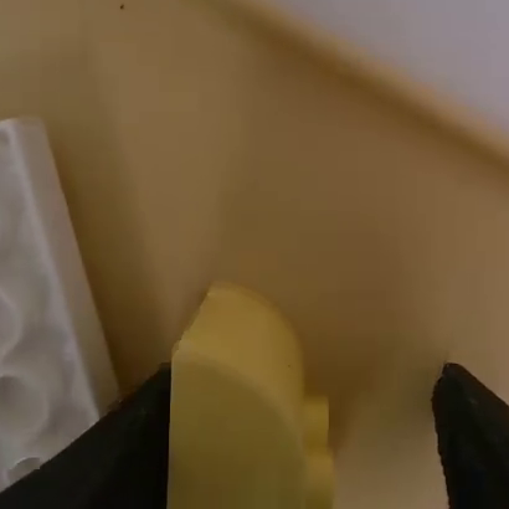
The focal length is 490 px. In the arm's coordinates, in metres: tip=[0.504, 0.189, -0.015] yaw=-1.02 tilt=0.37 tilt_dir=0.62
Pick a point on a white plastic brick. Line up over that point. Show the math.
White plastic brick: pixel (6, 371)
Where the gripper would land: (310, 391)
Gap right in the picture ~ -0.050 m
Gap up in the picture ~ 0.011 m
Picture right, in the arm's axes = (cos(yaw), sin(yaw)) = (cos(-1.02), sin(-1.02)) = (0.523, -0.852)
Picture up, in the arm's axes = (-sin(yaw), cos(yaw)) = (0.852, 0.523)
Move = gap right * picture right + gap up * picture up = -0.050 * (0.523, -0.852) + 0.011 * (0.852, 0.523) = (-0.017, 0.048) m
New position = tip + move = (0.504, 0.189) + (-0.017, 0.048) = (0.487, 0.237) m
Length of the move = sqrt((-0.017)**2 + 0.048**2) = 0.051 m
Already lined up (within 0.02 m)? 0.051 >= 0.02, so no
